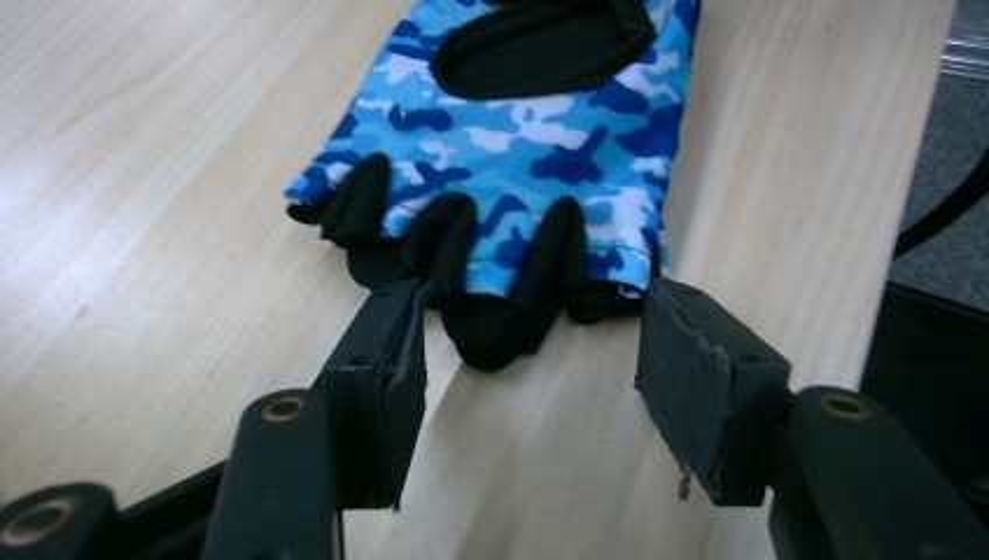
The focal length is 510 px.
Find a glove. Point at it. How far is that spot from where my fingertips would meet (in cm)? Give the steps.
Where the fingertips would meet: at (537, 313), depth ≈ 11.4 cm
Glove: at (486, 178), depth ≈ 11.3 cm
Forward = object depth - fingertip depth = 11.3 - 11.4 = -0.1 cm
Right of the fingertips ≈ -1.1 cm
Down from the fingertips ≈ -3.0 cm
Straight-line distance = √(forward² + right² + down²) = √((-0.1)² + (-1.1)² + (-3.0)²) = 3.2 cm
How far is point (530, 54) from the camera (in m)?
0.127
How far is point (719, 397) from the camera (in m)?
0.067
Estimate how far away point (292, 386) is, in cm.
12.7
